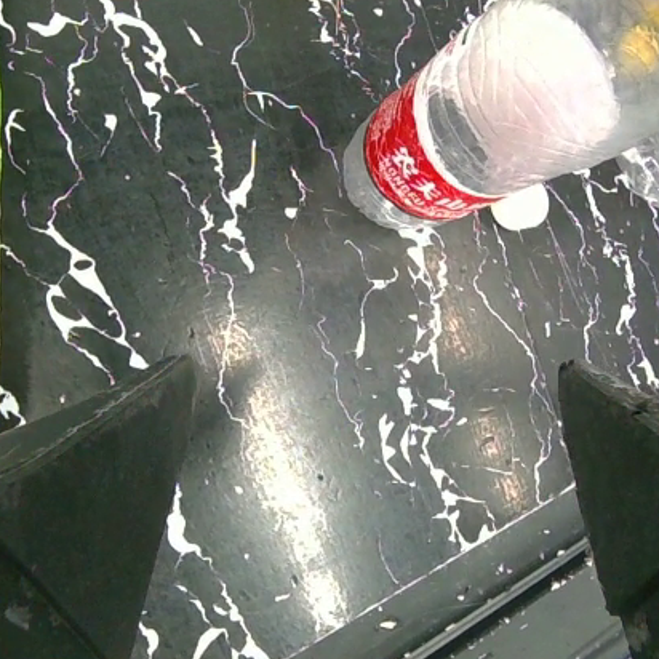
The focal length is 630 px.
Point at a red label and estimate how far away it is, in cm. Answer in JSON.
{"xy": [402, 170], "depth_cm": 25.7}
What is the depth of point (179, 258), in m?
0.284
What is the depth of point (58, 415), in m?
0.103
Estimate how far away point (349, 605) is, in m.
0.299
